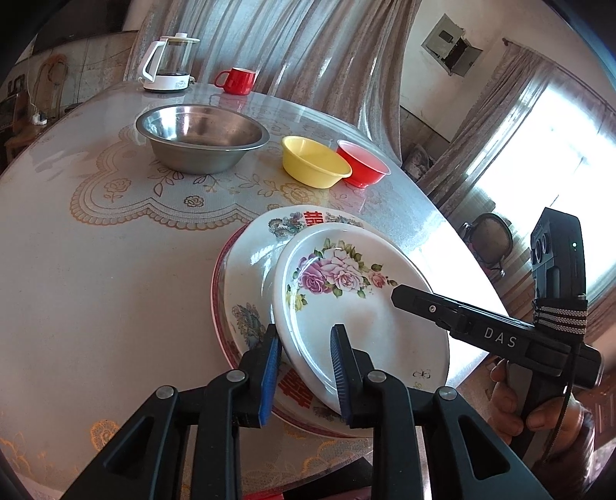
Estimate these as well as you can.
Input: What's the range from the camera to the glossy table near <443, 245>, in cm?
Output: The depth is 43.7 cm.
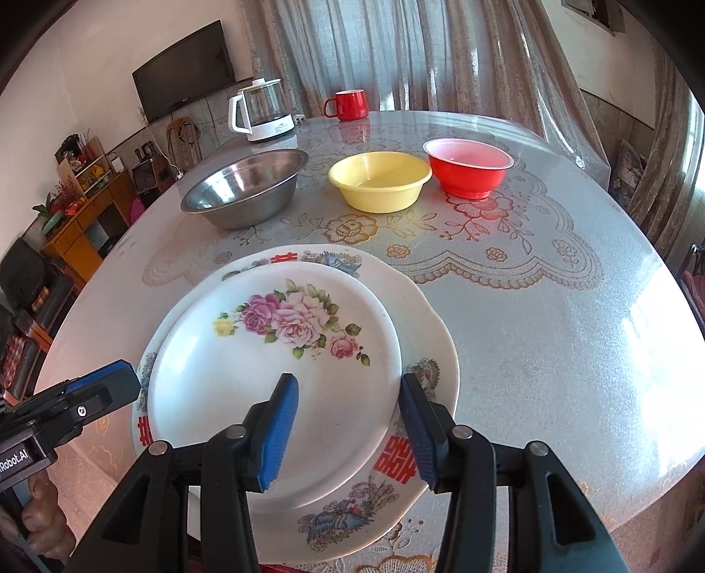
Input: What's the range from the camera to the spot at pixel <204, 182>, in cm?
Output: The depth is 32.2 cm.
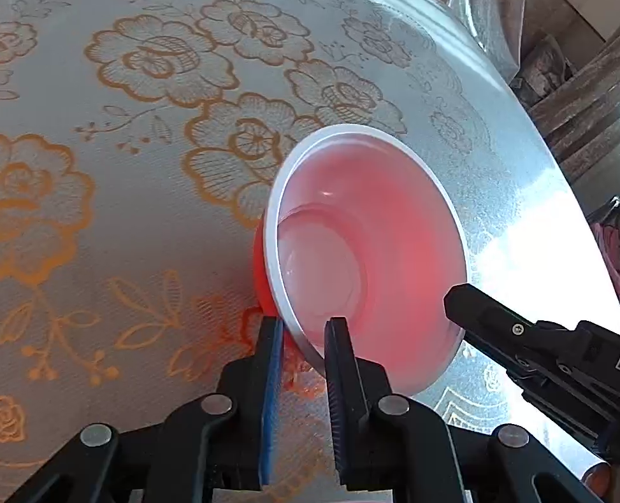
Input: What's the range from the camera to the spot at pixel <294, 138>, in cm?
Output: The depth is 26.1 cm.
